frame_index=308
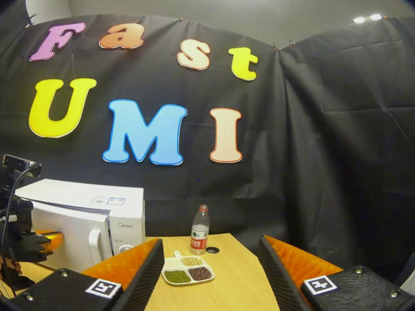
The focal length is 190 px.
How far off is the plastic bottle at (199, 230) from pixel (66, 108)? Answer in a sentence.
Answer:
The 3D distance between pixel (66, 108) and the plastic bottle at (199, 230) comes to 768 mm.
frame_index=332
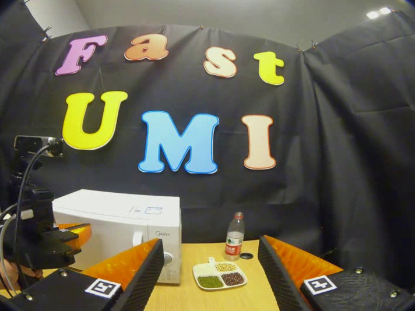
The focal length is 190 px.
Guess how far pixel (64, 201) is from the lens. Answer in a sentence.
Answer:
The scene depth at pixel (64, 201) is 420 mm.
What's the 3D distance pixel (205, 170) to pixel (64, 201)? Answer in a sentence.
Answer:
Between pixel (205, 170) and pixel (64, 201), the distance is 562 mm.
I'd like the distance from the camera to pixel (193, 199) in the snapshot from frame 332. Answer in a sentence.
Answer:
The depth of pixel (193, 199) in the snapshot from frame 332 is 765 mm.
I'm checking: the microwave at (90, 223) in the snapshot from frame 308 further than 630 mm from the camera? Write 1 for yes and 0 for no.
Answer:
0
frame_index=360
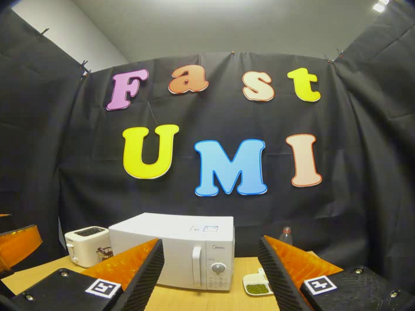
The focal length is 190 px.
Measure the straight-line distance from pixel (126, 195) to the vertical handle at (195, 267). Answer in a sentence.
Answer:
The real-world distance between pixel (126, 195) and the vertical handle at (195, 267) is approximately 606 mm.
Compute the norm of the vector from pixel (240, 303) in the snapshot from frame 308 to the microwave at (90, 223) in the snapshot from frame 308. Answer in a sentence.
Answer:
The distance from pixel (240, 303) in the snapshot from frame 308 to the microwave at (90, 223) in the snapshot from frame 308 is 396 mm.
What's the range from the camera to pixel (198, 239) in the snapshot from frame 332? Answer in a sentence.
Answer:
Pixel (198, 239) in the snapshot from frame 332 sits 739 mm from the camera.
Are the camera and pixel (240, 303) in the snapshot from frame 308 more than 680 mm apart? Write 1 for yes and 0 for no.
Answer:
0
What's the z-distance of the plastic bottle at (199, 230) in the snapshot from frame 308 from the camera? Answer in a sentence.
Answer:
The plastic bottle at (199, 230) in the snapshot from frame 308 has a depth from the camera of 567 mm.
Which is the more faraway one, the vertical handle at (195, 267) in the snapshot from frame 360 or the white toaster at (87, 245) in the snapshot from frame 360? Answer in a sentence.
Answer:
Looking at the vertical handle at (195, 267) in the snapshot from frame 360 and the white toaster at (87, 245) in the snapshot from frame 360, the one further back is the white toaster.
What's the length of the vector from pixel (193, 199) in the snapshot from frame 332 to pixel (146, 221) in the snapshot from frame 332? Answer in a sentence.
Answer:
A straight line from pixel (193, 199) in the snapshot from frame 332 to pixel (146, 221) in the snapshot from frame 332 would be 392 mm long.
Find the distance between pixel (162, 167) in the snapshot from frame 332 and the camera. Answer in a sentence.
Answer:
The estimated depth of pixel (162, 167) in the snapshot from frame 332 from the camera is 757 mm.
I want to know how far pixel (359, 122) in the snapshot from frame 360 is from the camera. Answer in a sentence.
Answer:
The camera is separated from pixel (359, 122) in the snapshot from frame 360 by 719 mm.
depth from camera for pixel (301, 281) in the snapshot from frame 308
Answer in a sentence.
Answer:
The image puts pixel (301, 281) in the snapshot from frame 308 at a depth of 69 mm.
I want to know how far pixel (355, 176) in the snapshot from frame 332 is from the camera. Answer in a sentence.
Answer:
The distance between the lens and pixel (355, 176) in the snapshot from frame 332 is 620 mm.
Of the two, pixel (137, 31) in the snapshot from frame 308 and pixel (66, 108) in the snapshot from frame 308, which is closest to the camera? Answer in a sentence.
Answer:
When pixel (137, 31) in the snapshot from frame 308 and pixel (66, 108) in the snapshot from frame 308 are compared by distance to the camera, the closer is pixel (66, 108) in the snapshot from frame 308.
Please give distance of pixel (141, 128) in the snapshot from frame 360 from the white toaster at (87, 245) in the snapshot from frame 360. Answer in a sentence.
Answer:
A string stretched from pixel (141, 128) in the snapshot from frame 360 to the white toaster at (87, 245) in the snapshot from frame 360 would measure 701 mm.
